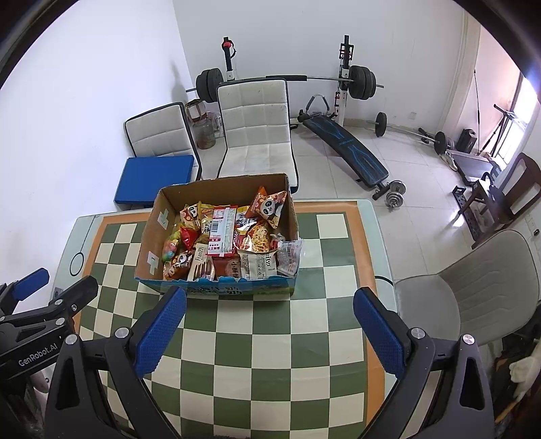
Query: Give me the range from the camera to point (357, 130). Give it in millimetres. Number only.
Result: 2150
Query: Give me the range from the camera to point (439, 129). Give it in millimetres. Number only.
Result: 1940
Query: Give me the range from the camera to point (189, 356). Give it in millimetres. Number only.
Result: 350
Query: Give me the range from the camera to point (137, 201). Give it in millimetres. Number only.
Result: 894
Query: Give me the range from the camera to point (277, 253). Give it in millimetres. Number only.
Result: 439
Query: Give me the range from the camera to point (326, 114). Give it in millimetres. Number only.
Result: 2070
